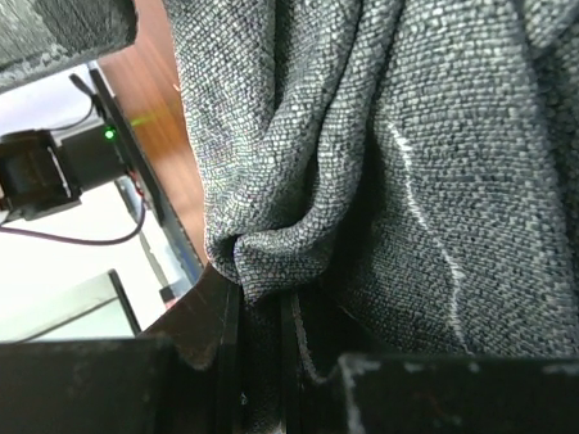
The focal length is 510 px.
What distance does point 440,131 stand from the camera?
2.80 inches

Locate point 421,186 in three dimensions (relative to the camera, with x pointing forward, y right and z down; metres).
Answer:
(0.079, 0.020, -0.005)

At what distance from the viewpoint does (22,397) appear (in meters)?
0.032

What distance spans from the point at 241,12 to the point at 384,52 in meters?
0.023

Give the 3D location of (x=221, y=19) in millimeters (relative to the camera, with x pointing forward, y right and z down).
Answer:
(80, -11, -32)

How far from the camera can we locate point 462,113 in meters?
0.067

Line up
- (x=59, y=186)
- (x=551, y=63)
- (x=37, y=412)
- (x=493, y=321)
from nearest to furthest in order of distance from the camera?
(x=37, y=412) < (x=551, y=63) < (x=493, y=321) < (x=59, y=186)

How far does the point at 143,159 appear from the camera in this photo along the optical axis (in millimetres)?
512

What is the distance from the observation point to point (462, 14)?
0.205 feet

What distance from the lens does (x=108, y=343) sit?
35 mm

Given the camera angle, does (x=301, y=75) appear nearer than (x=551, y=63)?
No

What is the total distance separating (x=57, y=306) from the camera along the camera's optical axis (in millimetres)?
2047

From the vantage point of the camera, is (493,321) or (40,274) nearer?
(493,321)

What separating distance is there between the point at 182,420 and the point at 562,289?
0.052 meters

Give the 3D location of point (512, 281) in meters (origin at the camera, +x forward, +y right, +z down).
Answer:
(0.075, 0.032, 0.009)

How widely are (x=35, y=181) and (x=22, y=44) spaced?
45.6 cm

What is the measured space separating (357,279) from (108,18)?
2.81 inches

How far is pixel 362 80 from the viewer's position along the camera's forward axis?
3.04 inches

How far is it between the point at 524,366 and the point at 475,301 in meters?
0.051

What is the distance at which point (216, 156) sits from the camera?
0.104 m

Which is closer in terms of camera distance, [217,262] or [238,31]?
[238,31]

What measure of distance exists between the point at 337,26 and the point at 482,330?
0.054 m

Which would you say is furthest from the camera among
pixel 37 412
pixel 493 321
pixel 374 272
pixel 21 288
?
pixel 21 288
